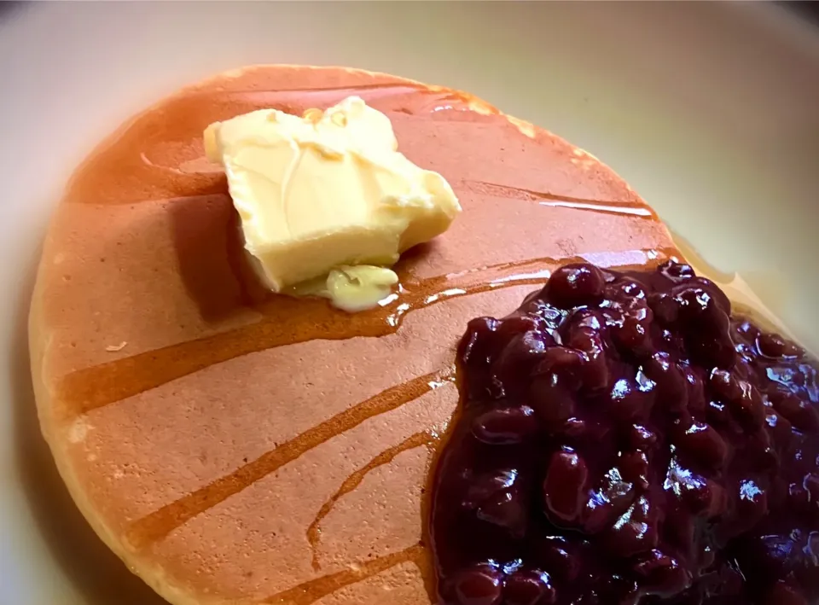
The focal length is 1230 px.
Q: 2 cm of clearance, enough for the butter pat @ column 328, row 194?
A: Nope
Q: How far off is the butter pat @ column 328, row 194 from whoever took this picture?
A: About 19.2 cm
